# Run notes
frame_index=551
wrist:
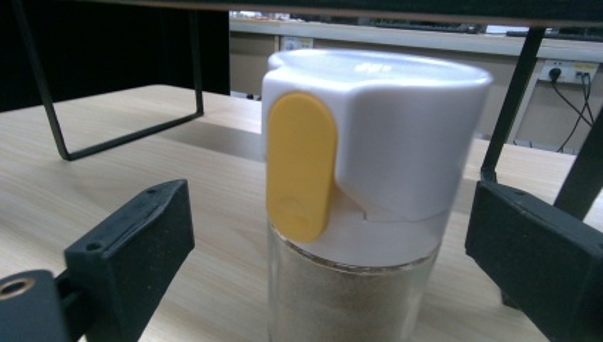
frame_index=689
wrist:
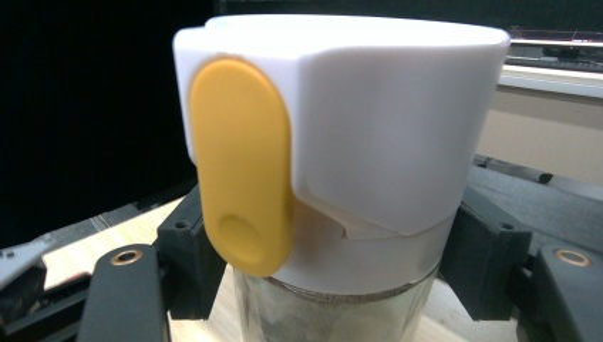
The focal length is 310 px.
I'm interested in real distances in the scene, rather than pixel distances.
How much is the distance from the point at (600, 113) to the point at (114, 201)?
79.4 inches

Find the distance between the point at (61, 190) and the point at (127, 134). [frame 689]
11.9 inches

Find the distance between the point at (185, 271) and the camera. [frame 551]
8.3 inches

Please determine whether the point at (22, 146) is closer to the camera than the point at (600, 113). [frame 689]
yes

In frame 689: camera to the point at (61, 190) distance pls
44.3 inches

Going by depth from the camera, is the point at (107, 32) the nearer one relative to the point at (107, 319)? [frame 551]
no

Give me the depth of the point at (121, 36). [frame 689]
44.4 inches

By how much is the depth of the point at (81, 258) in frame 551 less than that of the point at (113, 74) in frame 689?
42.7 inches

